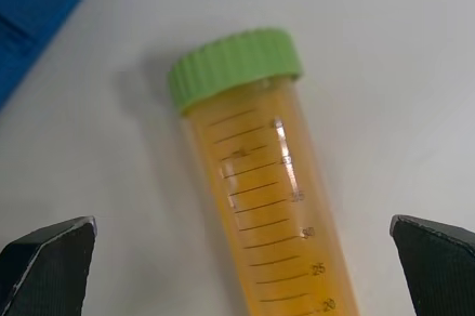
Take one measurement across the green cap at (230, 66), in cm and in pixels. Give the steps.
Actual size ≈ 3.5 cm
Edges: (170, 86), (294, 47)
Size in pixels = √((294 − 170)² + (86 − 47)²) = 130 px
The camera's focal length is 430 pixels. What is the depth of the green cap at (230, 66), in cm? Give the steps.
Distance = focal length × actual size ÷ size in pixels = 430 × 3.5 ÷ 130 = 11.6 cm
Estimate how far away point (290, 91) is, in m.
0.116
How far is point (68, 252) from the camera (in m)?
0.085
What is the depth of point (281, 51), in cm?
11.0
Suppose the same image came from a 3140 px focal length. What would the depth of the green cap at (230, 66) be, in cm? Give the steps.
Distance = focal length × actual size ÷ size in pixels = 3140 × 3.5 ÷ 130 = 84.5 cm
